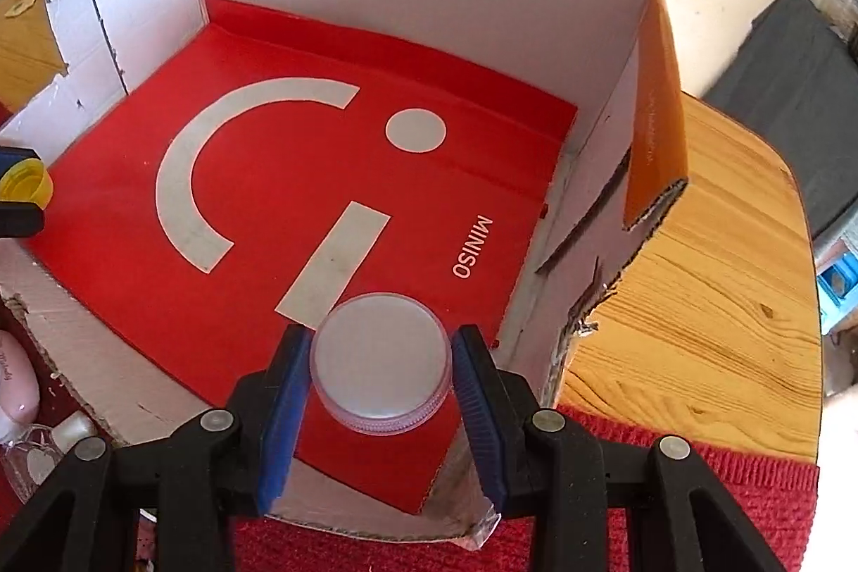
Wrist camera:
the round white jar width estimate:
1.4in.
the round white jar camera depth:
4.2in.
